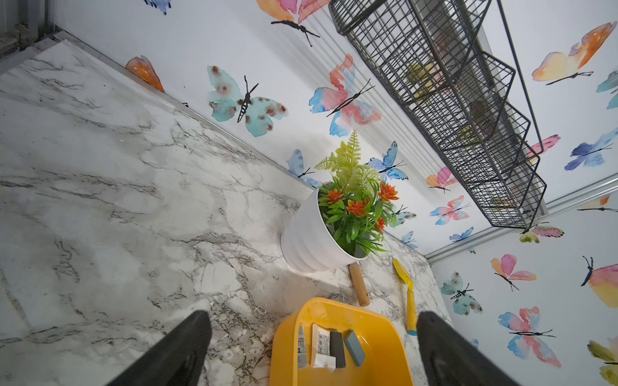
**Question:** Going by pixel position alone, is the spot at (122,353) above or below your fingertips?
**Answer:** Below.

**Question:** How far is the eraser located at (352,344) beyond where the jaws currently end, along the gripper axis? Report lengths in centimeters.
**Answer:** 15.8 centimeters.

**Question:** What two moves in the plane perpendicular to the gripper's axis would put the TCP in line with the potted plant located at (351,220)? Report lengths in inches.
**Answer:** Right 2.2 inches, down 3.3 inches.

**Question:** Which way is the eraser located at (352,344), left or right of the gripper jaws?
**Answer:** Right.

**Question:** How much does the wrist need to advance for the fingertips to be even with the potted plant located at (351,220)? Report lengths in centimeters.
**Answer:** 20.6 centimeters.

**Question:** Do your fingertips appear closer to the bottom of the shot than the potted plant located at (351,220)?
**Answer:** Yes.

